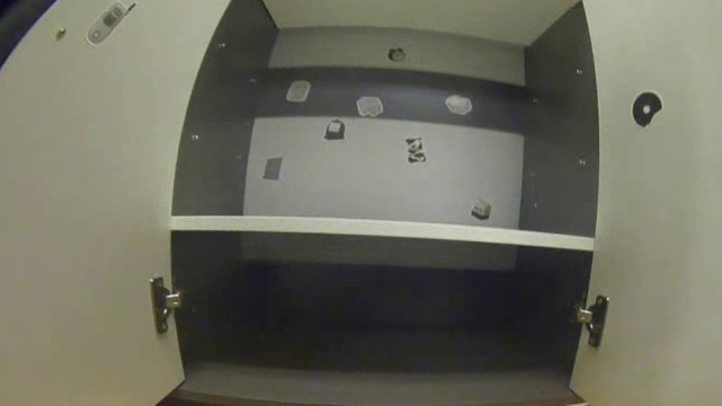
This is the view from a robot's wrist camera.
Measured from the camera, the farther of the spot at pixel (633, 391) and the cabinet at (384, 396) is the cabinet at (384, 396).
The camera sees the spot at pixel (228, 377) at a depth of 34.3 cm.
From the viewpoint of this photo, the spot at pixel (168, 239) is 32.7 cm away.
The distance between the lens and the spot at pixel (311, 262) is 58.9 cm.
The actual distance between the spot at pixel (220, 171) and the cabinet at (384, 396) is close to 40.7 cm.
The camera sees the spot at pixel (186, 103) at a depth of 34.6 cm.
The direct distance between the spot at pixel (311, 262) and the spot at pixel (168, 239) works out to 29.6 cm.
